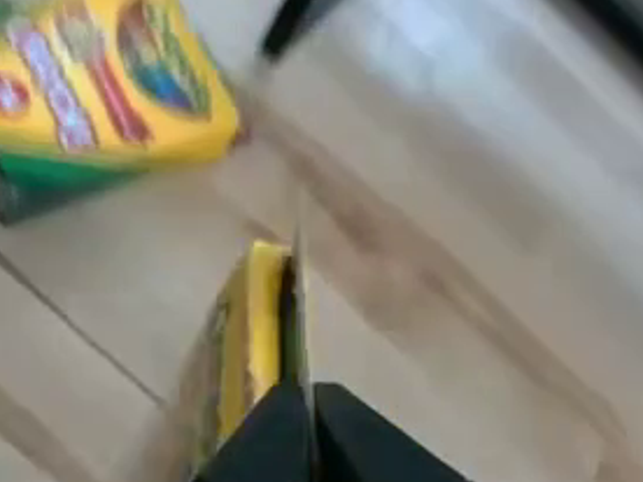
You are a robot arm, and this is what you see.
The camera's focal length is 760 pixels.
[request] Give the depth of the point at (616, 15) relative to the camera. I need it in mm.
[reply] The depth is 484 millimetres.
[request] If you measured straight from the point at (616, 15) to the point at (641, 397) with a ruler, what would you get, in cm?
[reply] Roughly 24 centimetres in a straight line.
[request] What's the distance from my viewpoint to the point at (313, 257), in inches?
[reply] It's roughly 13 inches from the lens.
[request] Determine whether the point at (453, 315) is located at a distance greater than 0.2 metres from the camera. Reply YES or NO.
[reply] YES
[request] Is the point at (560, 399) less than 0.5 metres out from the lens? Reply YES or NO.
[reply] YES
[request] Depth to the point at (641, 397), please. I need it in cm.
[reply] Around 38 centimetres.
